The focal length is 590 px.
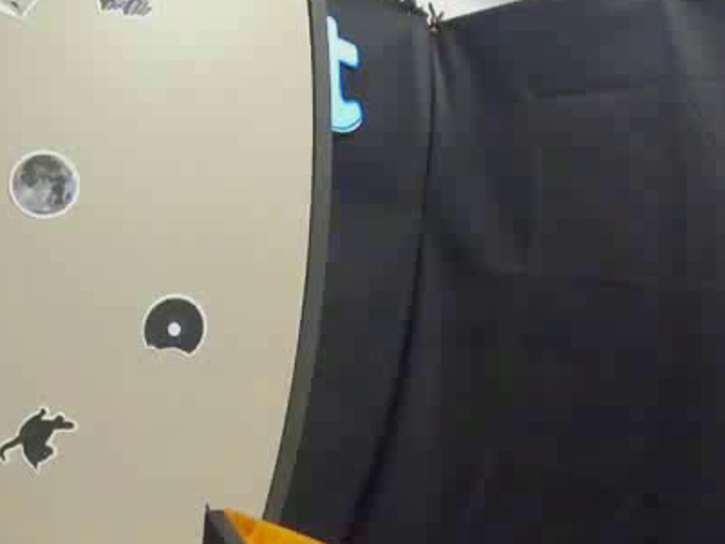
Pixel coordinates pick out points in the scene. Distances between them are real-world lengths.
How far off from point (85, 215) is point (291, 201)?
0.150 metres

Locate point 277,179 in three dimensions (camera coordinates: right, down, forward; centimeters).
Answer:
(-5.9, -7.5, 42.0)

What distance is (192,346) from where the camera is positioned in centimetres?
38.5

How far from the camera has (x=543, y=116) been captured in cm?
113.4

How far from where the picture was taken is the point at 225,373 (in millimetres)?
400

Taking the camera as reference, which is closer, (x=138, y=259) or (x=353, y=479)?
(x=138, y=259)

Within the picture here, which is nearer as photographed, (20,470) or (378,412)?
(20,470)

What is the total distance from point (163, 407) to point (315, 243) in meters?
0.173

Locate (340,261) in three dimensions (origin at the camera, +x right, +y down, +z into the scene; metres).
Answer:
(-0.041, -0.023, 1.123)

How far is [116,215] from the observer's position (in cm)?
35.1

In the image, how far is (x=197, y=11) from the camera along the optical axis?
0.384 meters

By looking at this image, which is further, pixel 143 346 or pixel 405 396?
pixel 405 396

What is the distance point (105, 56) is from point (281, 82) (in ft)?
0.435

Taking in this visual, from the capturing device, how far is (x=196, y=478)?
39.3 centimetres

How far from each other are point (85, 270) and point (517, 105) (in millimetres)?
1050

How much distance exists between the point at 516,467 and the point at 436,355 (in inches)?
12.49

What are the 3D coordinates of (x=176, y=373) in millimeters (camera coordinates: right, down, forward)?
(-122, 79, 379)

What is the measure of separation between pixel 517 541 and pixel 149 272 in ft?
3.455

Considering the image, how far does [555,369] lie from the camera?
3.586ft

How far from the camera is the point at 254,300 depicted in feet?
1.347

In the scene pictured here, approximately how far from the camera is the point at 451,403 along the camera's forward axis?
1.222 metres
